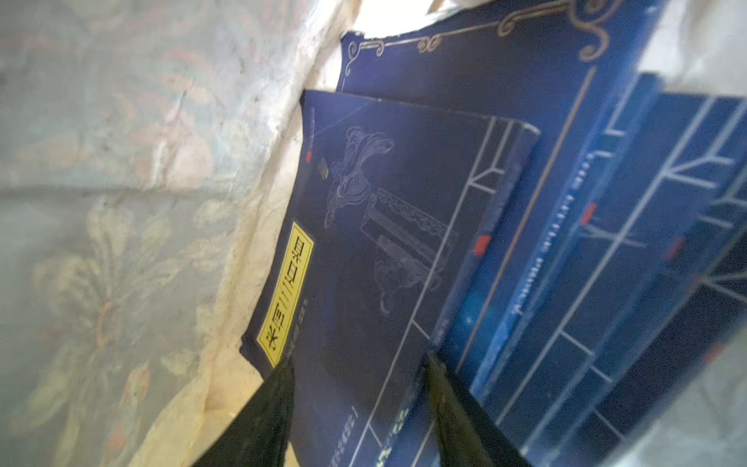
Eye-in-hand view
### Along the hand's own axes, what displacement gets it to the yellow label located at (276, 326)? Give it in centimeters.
6.1 centimeters left; 4.6 centimeters down; 6.7 centimeters forward

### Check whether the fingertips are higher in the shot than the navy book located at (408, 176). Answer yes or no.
no

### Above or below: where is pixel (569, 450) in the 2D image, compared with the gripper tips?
below

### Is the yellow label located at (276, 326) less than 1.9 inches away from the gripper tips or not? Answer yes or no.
no

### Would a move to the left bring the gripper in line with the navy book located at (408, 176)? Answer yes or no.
no

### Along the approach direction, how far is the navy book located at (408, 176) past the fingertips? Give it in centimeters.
4.3 centimeters

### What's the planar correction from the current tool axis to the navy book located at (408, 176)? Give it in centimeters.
1.7 centimeters right; 5.8 centimeters up

